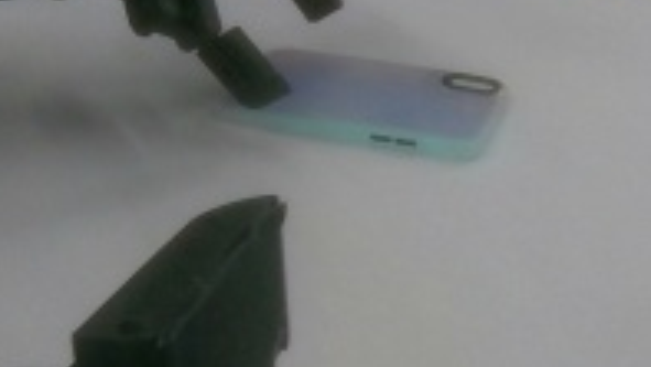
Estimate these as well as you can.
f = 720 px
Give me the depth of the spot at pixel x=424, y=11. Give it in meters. 0.503m
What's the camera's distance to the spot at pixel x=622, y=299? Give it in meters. 0.258m
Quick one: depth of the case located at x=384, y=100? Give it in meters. 0.395m
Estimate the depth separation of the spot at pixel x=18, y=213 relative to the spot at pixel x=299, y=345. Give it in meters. 0.084m
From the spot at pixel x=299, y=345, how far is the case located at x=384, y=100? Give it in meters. 0.175m
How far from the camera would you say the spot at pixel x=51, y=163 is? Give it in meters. 0.376m
